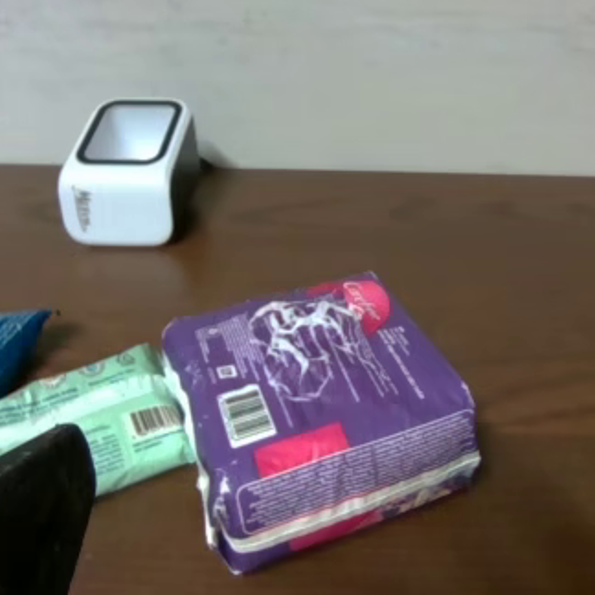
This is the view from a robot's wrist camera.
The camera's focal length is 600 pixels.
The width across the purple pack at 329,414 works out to 11.8 cm.
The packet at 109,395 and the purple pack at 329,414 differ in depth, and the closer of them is the purple pack.
